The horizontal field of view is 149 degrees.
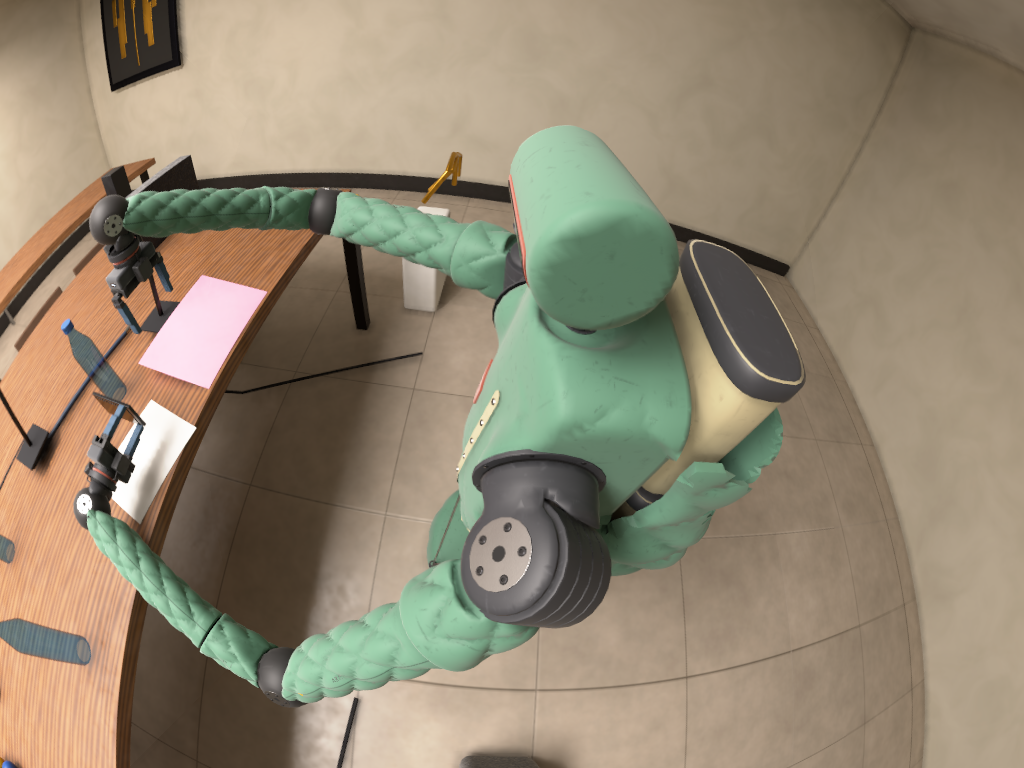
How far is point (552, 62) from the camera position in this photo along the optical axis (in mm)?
2064

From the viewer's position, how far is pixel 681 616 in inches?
49.97

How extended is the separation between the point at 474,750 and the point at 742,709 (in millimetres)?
1079

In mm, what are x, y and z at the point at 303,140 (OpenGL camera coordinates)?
(-1728, 2019, -2496)

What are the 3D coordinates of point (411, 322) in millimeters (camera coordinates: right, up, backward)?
(-525, 322, -1990)

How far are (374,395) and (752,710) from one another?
2.183 m

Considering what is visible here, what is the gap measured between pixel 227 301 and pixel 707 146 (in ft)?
10.590

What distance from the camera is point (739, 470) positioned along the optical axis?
1.558 feet

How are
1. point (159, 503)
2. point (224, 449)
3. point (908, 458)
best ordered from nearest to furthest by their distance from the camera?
1. point (159, 503)
2. point (224, 449)
3. point (908, 458)

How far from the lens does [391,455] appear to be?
1.527 m

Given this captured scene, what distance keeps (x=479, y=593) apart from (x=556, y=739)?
1194 mm

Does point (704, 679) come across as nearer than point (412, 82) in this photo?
Yes

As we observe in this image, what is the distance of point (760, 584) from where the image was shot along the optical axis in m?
1.369

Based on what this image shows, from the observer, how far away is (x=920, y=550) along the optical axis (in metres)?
1.388

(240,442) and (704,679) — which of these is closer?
(704,679)

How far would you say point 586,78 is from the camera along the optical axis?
2.139 meters

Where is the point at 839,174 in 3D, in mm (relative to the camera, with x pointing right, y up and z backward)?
(2927, 1872, -2278)

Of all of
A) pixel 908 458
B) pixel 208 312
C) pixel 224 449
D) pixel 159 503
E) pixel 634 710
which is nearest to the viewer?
pixel 159 503

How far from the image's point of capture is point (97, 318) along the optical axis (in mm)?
784

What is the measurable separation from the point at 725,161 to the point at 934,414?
247.0cm

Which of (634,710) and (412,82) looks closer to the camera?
(634,710)

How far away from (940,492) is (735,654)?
187.3 cm

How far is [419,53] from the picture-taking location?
2.015 meters
